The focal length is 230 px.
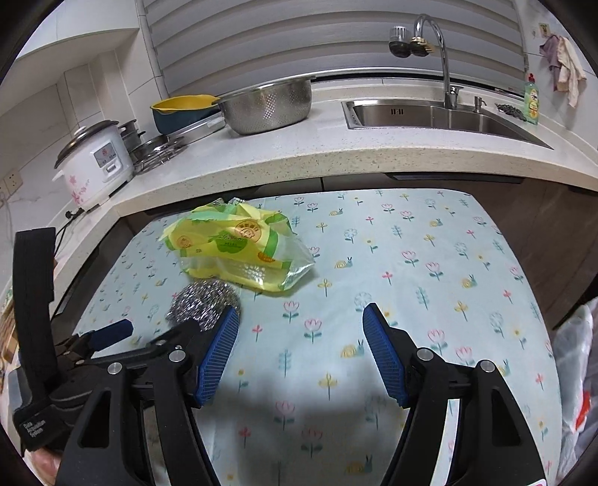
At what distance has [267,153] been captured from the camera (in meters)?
0.367

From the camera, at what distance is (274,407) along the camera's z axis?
150mm

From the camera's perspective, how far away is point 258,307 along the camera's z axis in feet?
0.742

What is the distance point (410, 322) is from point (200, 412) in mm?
199

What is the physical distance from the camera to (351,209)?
0.314m

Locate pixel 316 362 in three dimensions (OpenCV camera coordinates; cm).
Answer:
(1.3, 9.0, 17.3)

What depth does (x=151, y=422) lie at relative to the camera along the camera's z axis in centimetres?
14.2

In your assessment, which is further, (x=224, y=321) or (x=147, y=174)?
(x=147, y=174)

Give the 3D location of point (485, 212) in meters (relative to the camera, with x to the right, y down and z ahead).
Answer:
(0.270, -0.057, 0.257)

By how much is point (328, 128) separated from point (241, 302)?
14.78 inches

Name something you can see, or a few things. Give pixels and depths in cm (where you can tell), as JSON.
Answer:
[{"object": "steel sink", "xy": [441, 116], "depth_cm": 59.1}, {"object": "white bin liner", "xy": [576, 374]}]

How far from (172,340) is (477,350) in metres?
0.230

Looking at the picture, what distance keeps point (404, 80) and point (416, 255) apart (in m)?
0.796

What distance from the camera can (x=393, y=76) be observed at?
25.40 inches

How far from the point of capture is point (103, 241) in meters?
0.404

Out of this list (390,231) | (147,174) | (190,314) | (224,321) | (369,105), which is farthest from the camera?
(369,105)

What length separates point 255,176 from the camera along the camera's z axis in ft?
1.178

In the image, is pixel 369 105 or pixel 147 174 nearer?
pixel 147 174
